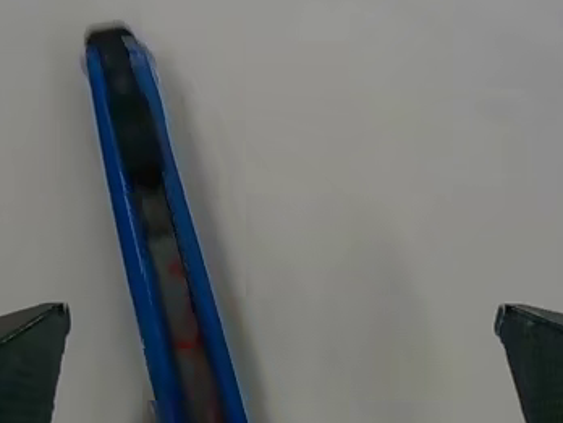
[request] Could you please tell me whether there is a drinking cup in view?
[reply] No, there is no drinking cup in view.
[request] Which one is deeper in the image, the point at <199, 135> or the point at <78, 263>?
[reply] point at <199, 135>
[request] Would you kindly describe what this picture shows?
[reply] A long, slim blue object with a black end, which looks like a cutter, lies on a plain pale surface, with dark gripper fingers at the lower corners.
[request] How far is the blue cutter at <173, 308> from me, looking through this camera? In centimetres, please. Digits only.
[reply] 12.5
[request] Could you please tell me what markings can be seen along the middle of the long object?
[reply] There are some blurry red markings along its middle.
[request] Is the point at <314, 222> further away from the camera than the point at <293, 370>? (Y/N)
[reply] Y
